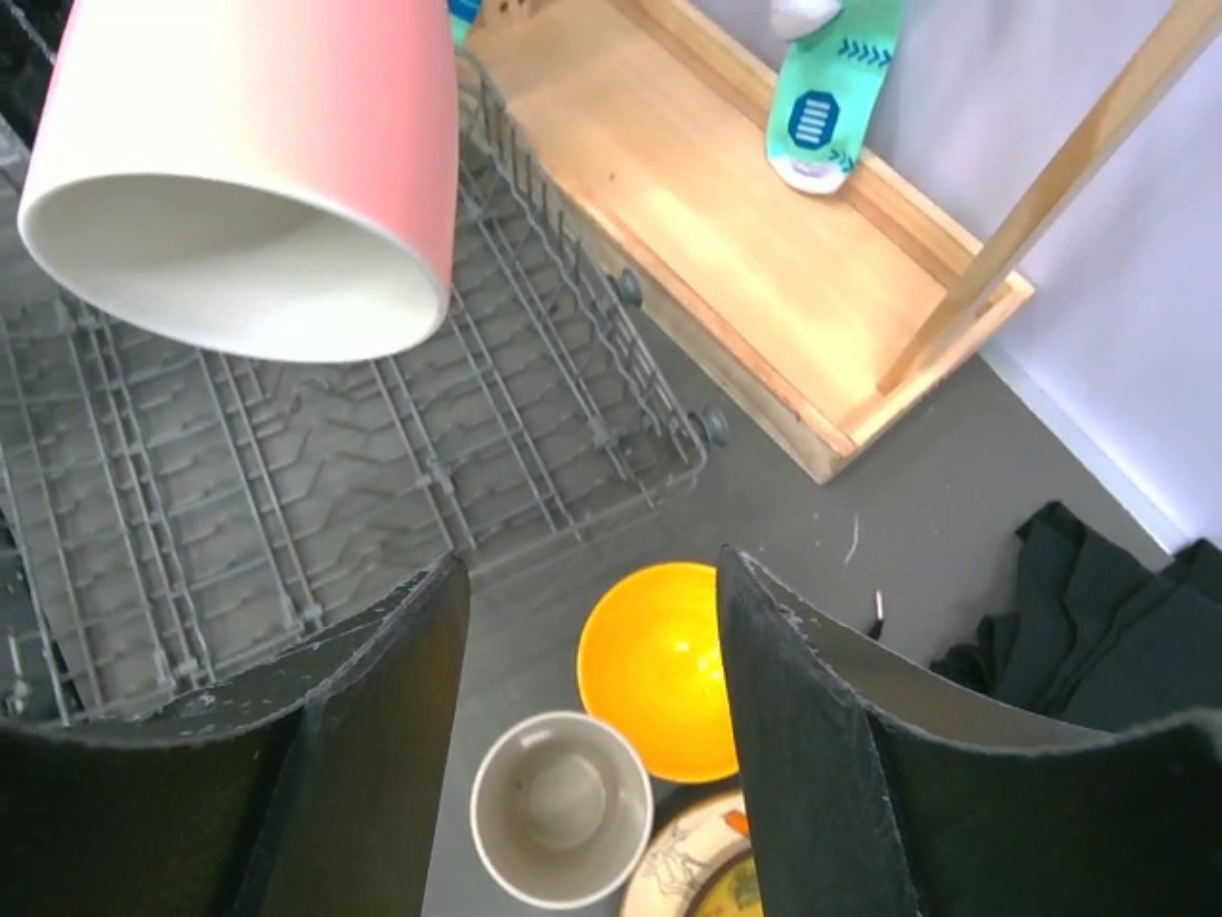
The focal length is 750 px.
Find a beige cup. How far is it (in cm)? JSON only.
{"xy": [562, 797], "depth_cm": 47.6}
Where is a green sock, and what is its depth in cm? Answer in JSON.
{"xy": [833, 71], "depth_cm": 60.8}
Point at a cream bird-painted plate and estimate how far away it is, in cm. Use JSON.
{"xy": [697, 868], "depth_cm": 44.3}
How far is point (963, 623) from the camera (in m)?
0.54
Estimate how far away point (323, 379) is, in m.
0.58
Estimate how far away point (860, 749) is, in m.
0.07
